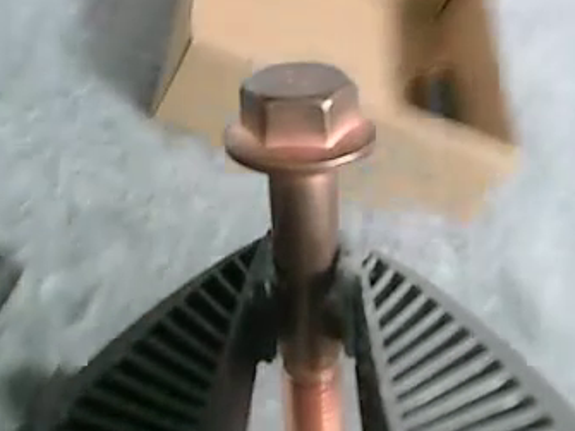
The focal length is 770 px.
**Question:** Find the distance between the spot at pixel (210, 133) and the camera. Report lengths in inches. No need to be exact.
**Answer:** ~12 in.

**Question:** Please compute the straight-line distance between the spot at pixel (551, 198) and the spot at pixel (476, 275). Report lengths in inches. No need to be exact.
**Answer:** ~3 in.

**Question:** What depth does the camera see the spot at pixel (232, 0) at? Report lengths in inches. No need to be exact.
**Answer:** ~15 in.

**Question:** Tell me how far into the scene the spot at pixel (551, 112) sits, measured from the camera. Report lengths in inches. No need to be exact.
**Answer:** ~18 in.

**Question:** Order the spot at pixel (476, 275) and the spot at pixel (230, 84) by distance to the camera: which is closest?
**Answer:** The spot at pixel (230, 84).

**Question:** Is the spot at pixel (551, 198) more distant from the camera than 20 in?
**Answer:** No.

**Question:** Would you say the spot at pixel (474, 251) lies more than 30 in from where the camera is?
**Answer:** No.

